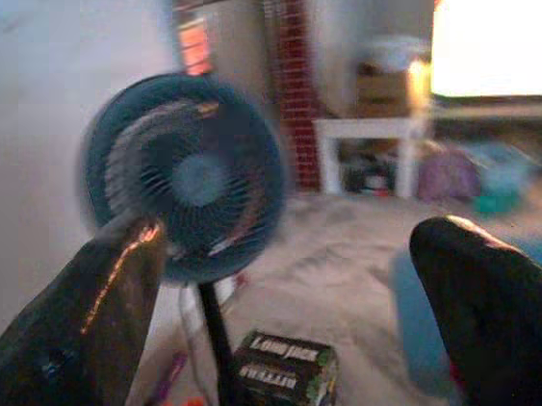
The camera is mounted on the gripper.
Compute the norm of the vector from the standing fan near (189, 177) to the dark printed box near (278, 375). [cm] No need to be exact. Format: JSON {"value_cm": 59}
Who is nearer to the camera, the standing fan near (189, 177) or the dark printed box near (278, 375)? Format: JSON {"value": "standing fan"}
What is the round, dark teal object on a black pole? A standing fan
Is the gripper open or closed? The gripper is open, with its two fingers wide apart.
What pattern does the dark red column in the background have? A brick-like grid with pale lines
